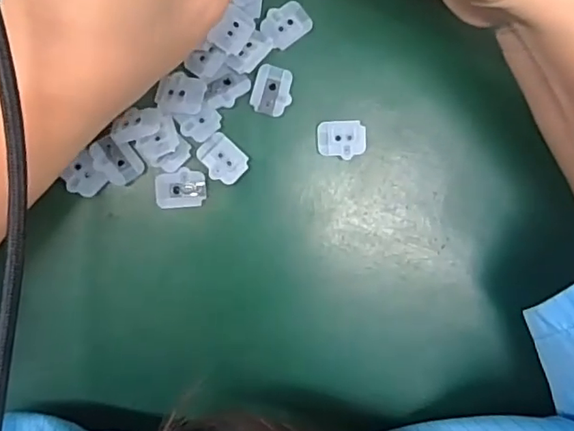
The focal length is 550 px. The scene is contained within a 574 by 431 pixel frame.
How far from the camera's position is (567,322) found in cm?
22.6

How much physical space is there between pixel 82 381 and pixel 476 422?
6.65 inches

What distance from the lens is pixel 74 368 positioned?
239mm

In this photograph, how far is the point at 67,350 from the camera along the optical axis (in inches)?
9.41

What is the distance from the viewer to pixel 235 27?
0.735ft

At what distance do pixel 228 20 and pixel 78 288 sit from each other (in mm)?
132

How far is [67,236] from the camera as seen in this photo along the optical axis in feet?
0.779

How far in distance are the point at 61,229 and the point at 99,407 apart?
77 mm

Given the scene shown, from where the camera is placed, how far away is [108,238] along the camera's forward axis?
240mm

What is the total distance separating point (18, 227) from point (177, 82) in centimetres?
8.9

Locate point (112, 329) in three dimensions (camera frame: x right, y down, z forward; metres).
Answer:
(-0.075, 0.048, 0.242)

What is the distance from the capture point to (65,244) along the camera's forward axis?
0.238 meters

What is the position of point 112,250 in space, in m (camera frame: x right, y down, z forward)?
(-0.076, 0.014, 0.241)

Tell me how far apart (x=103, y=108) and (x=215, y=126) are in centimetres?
5.8

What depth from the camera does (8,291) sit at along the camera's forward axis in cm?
17.6

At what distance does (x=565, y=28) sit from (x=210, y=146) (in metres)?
0.143

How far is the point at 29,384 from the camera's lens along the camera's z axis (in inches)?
9.33

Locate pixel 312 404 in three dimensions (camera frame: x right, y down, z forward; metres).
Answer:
(0.012, 0.092, 0.277)
